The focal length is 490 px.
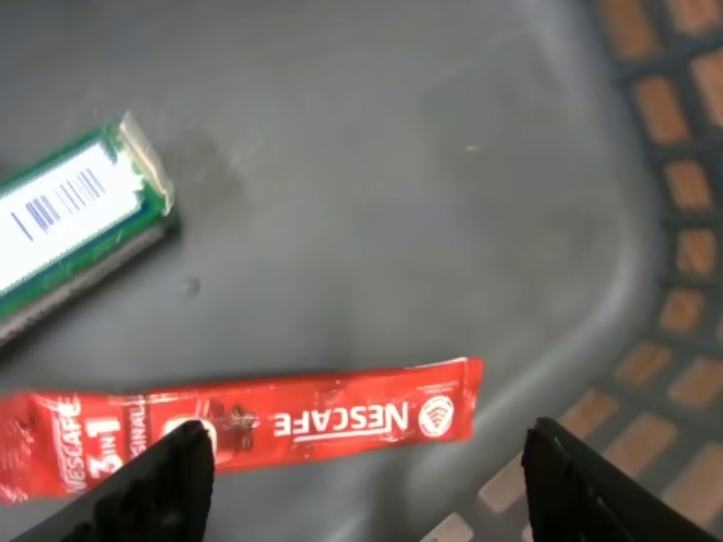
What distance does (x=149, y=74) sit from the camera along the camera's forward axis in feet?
0.478

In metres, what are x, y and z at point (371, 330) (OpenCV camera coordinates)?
(0.004, 0.021, 0.173)

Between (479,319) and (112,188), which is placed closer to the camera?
(112,188)

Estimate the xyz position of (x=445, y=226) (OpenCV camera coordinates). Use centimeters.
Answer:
(3.1, -1.6, 17.9)

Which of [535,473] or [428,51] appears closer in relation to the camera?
[535,473]

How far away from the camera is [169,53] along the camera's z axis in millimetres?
147

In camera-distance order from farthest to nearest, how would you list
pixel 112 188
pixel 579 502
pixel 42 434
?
pixel 42 434
pixel 112 188
pixel 579 502

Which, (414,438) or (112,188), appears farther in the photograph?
(414,438)

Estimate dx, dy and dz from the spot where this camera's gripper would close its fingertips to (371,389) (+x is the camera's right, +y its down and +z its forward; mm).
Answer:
(2, 7, 72)

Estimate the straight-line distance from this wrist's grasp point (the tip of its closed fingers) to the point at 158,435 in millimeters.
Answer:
83

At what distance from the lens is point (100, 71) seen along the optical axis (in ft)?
0.464

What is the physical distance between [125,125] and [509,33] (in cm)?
13.7

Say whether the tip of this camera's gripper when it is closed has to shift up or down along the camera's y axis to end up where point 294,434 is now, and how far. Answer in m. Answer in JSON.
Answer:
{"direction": "down", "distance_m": 0.020}

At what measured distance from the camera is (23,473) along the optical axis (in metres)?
0.140

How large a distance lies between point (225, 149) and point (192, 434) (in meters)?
0.096

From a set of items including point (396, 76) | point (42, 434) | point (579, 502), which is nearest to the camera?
point (579, 502)

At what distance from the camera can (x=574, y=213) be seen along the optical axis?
19.6 centimetres

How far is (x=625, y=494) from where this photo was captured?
0.210ft

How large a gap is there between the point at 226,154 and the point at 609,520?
0.137m

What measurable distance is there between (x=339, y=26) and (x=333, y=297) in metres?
0.090

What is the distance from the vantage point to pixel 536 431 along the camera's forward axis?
0.291ft

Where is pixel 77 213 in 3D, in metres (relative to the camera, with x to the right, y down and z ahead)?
(-0.066, -0.014, 0.115)

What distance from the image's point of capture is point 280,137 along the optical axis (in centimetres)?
15.9

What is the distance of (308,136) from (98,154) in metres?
0.066

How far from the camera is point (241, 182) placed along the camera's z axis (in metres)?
0.156

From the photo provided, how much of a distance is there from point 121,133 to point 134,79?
0.036m

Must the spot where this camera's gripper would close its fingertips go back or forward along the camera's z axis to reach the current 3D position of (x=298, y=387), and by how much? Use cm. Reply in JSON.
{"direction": "forward", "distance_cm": 6.5}
